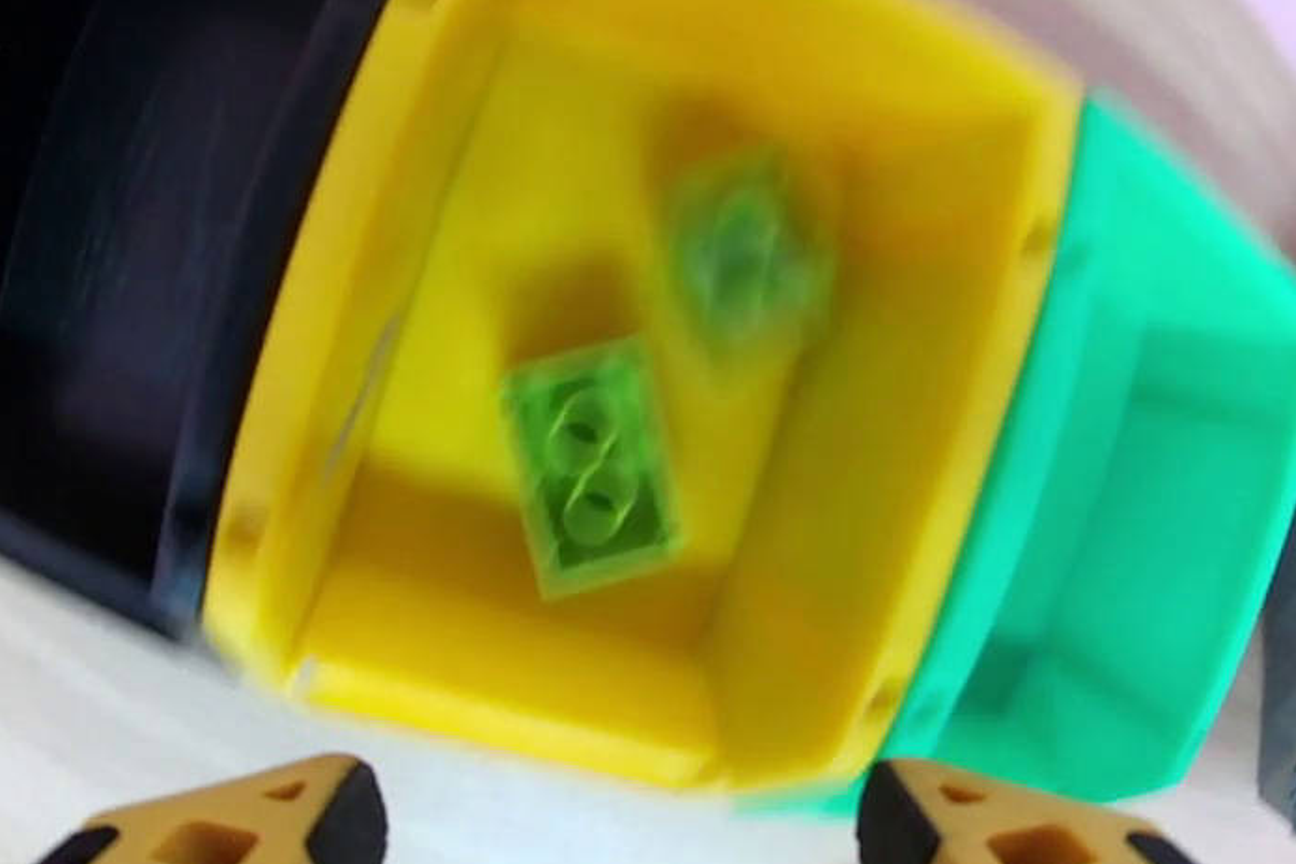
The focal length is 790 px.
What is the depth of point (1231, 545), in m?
0.161
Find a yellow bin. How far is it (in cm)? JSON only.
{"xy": [605, 23], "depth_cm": 16.1}
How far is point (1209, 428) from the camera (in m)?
0.181
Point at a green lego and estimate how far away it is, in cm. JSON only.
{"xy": [579, 409], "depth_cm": 16.6}
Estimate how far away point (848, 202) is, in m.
0.194
